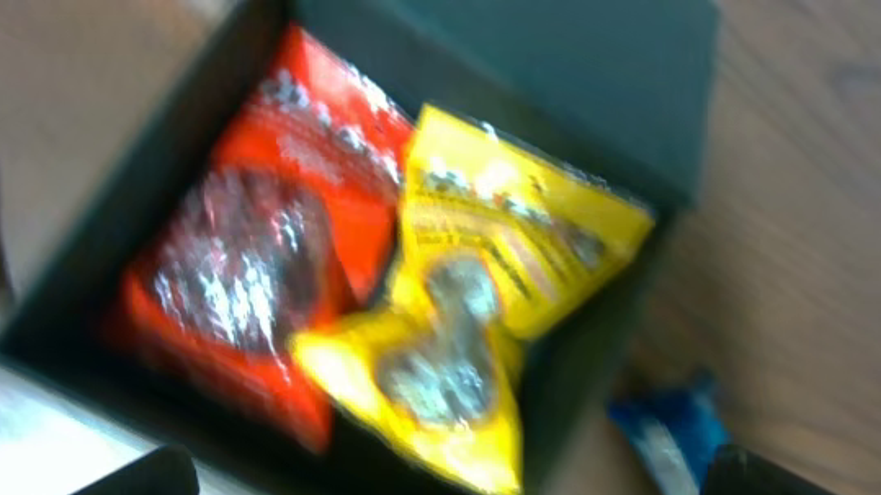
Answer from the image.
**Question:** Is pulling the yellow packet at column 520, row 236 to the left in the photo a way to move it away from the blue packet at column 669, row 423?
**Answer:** Yes.

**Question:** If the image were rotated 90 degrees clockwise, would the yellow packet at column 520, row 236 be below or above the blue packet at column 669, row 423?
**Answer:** Above.

